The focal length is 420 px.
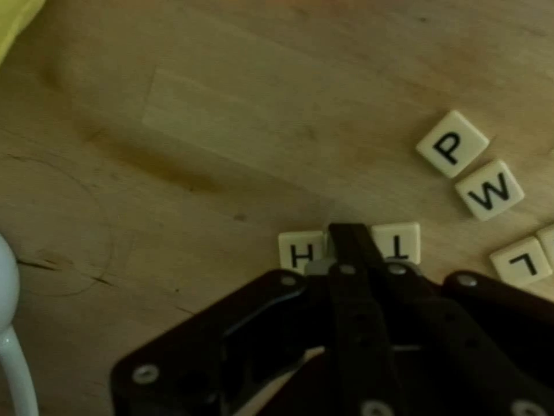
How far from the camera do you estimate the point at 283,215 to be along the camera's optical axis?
0.574 feet

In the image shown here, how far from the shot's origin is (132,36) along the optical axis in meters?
0.150

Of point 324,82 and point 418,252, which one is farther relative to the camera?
point 418,252

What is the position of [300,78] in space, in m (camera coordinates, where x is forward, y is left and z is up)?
(0.153, -0.008, 0.047)

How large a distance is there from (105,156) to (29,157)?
33 mm

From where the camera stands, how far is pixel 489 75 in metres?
0.149

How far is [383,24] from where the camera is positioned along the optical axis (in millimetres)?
144

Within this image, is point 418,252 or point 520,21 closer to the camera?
point 520,21

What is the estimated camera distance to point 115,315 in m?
0.201

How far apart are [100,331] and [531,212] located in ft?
0.653

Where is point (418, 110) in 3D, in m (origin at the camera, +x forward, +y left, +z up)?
(0.155, -0.051, 0.035)

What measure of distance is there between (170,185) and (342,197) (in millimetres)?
70

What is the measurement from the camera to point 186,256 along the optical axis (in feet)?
0.609

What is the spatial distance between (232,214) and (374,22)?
0.089 metres

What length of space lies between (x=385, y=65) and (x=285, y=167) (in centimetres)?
5.1

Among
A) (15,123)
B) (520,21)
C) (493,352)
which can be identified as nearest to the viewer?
(493,352)

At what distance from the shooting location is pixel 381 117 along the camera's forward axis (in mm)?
157

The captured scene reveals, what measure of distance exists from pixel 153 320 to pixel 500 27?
185 mm

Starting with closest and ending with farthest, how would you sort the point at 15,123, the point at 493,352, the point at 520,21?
the point at 493,352, the point at 520,21, the point at 15,123

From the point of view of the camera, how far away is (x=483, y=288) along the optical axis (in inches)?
4.59

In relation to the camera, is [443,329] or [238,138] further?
[238,138]

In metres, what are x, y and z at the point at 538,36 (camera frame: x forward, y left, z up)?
(0.143, -0.087, 0.057)

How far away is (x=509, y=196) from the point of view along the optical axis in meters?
0.161
